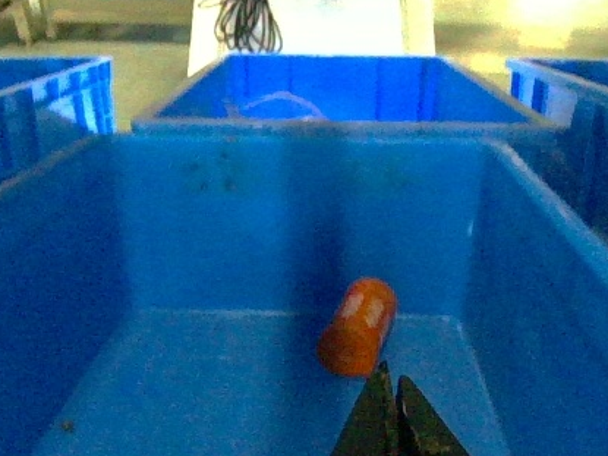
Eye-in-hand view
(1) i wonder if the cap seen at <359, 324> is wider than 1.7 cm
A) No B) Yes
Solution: B)
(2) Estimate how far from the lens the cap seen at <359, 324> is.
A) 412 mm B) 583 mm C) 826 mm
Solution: A)
